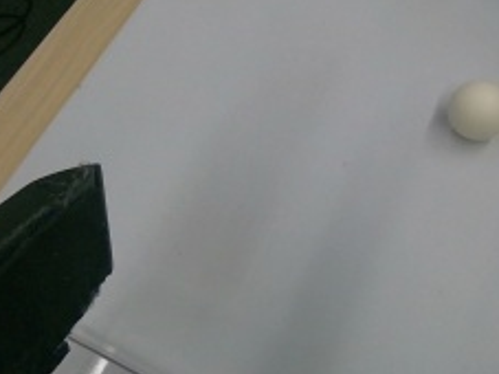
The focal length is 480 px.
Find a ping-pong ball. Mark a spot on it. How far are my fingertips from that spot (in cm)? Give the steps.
Where the fingertips would meet: at (339, 181), depth ≈ 11.4 cm
Ping-pong ball: at (482, 102), depth ≈ 30.6 cm
Ahead = object depth - fingertip depth = 30.6 - 11.4 = 19.2 cm
Right of the fingertips ≈ 10.8 cm
Down from the fingertips ≈ -3.8 cm
Total distance = √(ahead² + right² + down²) = √(19.2² + 10.8² + (-3.8)²) = 22.4 cm
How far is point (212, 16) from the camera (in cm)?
43.7
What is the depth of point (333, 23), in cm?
41.0
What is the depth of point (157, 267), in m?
0.33
